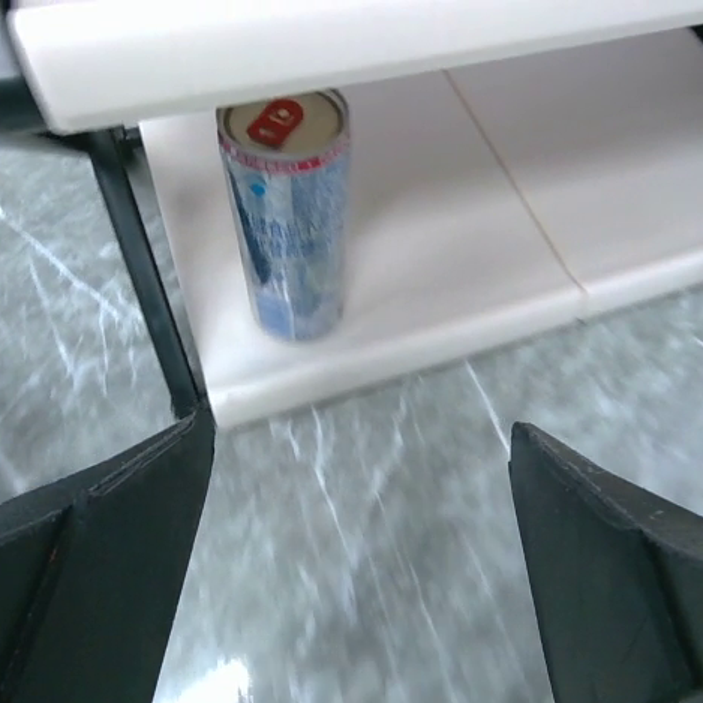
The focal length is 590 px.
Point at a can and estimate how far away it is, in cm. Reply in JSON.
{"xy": [284, 146], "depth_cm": 22.0}
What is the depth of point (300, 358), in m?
0.32
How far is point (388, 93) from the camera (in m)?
0.44
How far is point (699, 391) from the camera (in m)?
0.36
